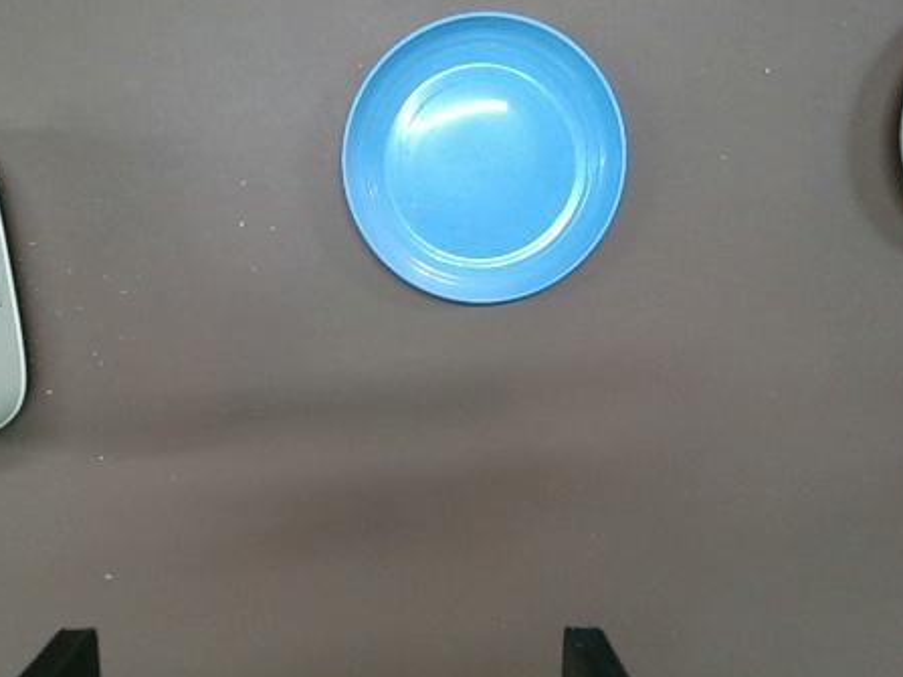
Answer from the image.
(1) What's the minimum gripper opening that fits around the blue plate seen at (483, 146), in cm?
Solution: 20 cm wide.
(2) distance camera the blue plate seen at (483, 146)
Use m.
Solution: Maybe 0.56 m.
